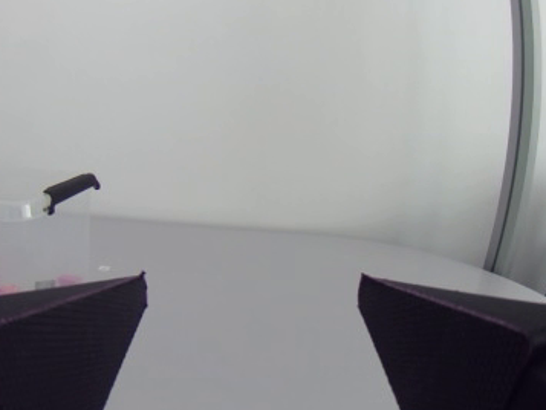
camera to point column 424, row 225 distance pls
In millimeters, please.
Somewhere near 857 millimeters.
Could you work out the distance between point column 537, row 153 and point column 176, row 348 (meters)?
About 1.08 meters.
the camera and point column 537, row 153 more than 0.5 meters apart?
Yep
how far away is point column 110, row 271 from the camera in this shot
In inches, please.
Around 20 inches.
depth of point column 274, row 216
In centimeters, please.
It's 82 centimeters away.
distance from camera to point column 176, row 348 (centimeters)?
Close to 37 centimeters.
